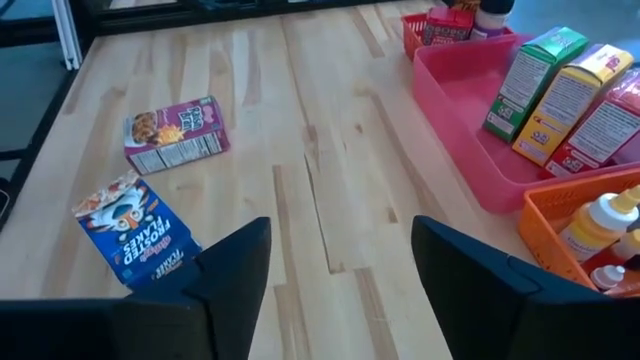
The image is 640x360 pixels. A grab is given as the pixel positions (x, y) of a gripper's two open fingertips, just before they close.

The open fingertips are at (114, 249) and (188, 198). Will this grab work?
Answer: No

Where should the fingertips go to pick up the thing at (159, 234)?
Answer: [[103, 265], [179, 209]]

